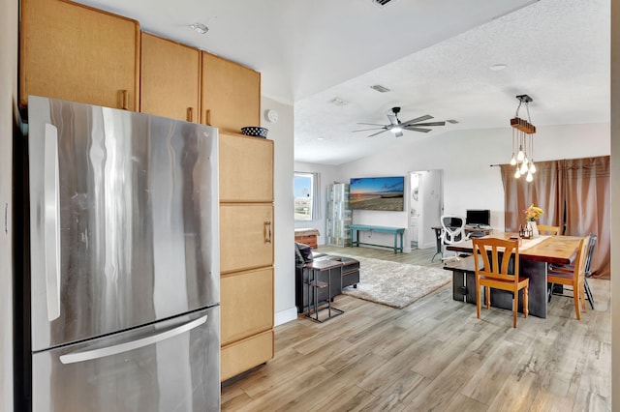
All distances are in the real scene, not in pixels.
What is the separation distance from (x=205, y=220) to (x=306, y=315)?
236cm

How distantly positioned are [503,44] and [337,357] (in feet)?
10.8

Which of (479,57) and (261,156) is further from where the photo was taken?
(479,57)

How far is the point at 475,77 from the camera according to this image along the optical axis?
3807 mm

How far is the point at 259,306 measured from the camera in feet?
7.85

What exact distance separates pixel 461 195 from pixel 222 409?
6623 mm

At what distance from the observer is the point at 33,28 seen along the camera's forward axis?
149 centimetres

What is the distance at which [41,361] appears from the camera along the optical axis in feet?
4.15

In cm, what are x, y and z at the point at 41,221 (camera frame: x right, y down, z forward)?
(-108, 6, 123)

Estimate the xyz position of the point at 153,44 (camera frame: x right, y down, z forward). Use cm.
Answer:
(-99, -103, 195)

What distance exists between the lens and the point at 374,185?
28.7 feet

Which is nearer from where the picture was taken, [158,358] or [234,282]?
[158,358]

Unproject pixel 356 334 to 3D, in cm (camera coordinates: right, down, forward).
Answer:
(48, 133, 320)

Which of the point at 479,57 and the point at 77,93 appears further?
the point at 479,57

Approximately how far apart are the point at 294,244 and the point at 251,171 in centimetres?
164

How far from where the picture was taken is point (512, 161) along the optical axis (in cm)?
444

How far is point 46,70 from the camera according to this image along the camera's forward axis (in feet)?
4.99

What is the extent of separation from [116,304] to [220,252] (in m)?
0.78

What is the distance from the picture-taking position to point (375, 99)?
4.75 m

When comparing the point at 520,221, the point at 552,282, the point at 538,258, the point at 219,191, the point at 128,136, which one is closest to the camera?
the point at 128,136

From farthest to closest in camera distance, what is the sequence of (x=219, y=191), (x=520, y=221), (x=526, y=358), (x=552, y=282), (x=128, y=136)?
1. (x=520, y=221)
2. (x=552, y=282)
3. (x=526, y=358)
4. (x=219, y=191)
5. (x=128, y=136)

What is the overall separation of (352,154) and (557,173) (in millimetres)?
4528

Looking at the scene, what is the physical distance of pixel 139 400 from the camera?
1.48 metres
